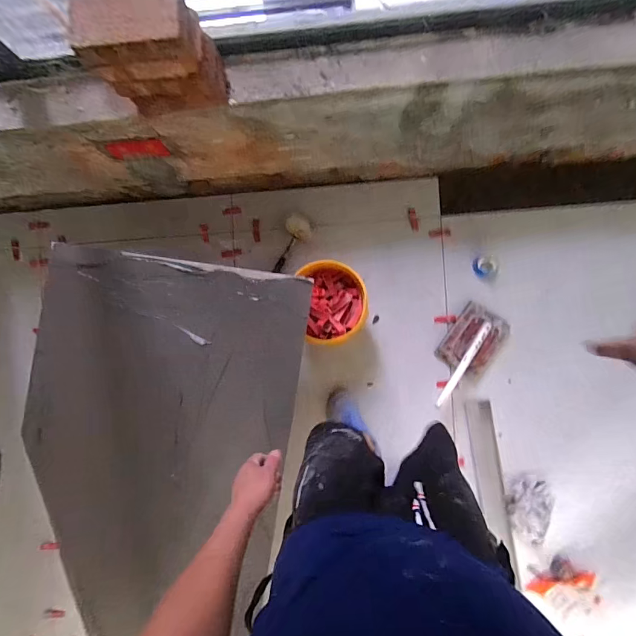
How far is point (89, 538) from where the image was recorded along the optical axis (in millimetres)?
958

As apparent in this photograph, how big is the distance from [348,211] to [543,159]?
24.87 inches

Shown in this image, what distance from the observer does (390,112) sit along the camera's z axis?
3.291 feet

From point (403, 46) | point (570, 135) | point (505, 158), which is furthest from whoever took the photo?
point (505, 158)

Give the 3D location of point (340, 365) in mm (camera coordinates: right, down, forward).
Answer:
(79, 173, 1342)

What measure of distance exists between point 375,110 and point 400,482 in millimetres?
892

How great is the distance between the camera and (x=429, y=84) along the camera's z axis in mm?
919

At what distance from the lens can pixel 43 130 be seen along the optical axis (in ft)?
3.248

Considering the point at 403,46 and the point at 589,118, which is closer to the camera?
the point at 403,46

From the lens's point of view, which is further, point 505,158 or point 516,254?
point 516,254

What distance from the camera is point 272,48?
90.7 cm

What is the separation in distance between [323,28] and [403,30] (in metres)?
0.177

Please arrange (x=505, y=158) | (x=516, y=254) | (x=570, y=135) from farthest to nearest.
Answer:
(x=516, y=254) → (x=505, y=158) → (x=570, y=135)

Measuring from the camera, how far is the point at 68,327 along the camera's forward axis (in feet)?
3.312

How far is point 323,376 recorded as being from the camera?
1.335 meters

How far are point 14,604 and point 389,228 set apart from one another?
6.627 ft

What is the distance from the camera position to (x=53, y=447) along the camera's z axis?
980mm

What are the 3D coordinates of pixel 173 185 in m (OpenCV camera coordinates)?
(-0.483, -0.437, 1.296)

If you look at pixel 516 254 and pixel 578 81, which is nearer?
pixel 578 81

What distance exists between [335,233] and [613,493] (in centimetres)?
123.7

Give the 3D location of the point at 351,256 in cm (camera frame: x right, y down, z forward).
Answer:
(12.4, -22.3, 141.3)

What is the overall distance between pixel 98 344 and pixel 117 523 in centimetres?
47.7

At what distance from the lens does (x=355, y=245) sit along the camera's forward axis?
4.625ft
